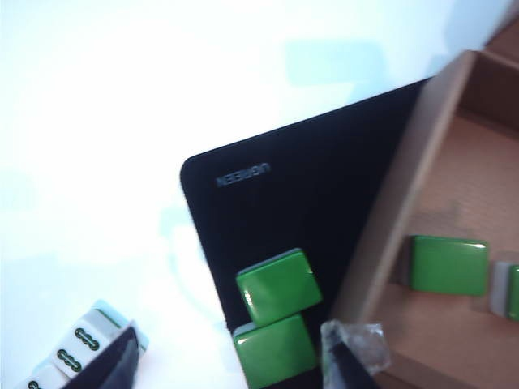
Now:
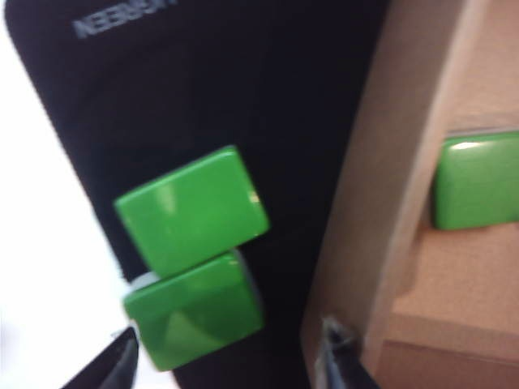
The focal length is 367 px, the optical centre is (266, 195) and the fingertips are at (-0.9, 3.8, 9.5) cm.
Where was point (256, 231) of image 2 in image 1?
[314, 301]
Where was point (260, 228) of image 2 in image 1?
[316, 300]
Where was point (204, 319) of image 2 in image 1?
[283, 356]
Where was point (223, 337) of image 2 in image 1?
[293, 369]
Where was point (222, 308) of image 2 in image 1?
[294, 349]
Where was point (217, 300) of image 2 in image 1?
[291, 344]
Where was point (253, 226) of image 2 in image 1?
[312, 298]
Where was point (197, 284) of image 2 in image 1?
[279, 332]
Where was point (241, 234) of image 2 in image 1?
[305, 302]
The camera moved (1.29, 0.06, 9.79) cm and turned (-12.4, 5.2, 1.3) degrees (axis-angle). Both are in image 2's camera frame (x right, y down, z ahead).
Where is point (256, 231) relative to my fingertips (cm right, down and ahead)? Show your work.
Same point in image 1: (314, 301)
Lens distortion: small
Corrected for the turn = (314, 301) rotated by (12.4, -5.2, -1.3) degrees = (281, 218)
Disparity in x = 281 - 256 = 25 px
Pixels from centre = 281 - 266 = 15 px
Depth = (focal length * move right - pixels from centre * move ahead) / disparity = (367 * 1.29 - 15 * 9.79) / 25 = (473.43 - 146.85) / 25 = 326.58 / 25 = 13.1 cm
Right of the camera = (x - centre x) * depth / focal length = (256 - 266) * 13.1 / 367 = -0.4 cm
Down from the camera = (y - centre y) * depth / focal length = (231 - 195) * 13.1 / 367 = 1.3 cm
From the fingertips = (right, down, depth) - fingertips = (-0.4, 1.3, 13.1) - (-0.9, 3.8, 9.5) = (0.5, -2.5, 3.6) cm
Between the fingers? no
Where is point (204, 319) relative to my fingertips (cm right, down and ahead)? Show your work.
Same point in image 1: (283, 356)
Lens distortion: small
Corrected for the turn = (283, 356) rotated by (12.4, -5.2, -1.3) degrees = (252, 268)
Disparity in y = 268 - 319 = -51 px
Pixels from centre = 268 - 195 = 73 px
Depth = (focal length * move down - pixels from centre * move ahead) / disparity = (367 * 0.06 - 73 * 9.79) / (-51) = (22.02 - 714.67) / (-51) = -692.65 / (-51) = 13.6 cm
Right of the camera = (x - centre x) * depth / focal length = (204 - 266) * 13.6 / 367 = -2.3 cm
Down from the camera = (y - centre y) * depth / focal length = (319 - 195) * 13.6 / 367 = 4.6 cm
From the fingertips = (right, down, depth) - fingertips = (-2.3, 4.6, 13.6) - (-0.9, 3.8, 9.5) = (-1.4, 0.8, 4.1) cm
Between the fingers? no
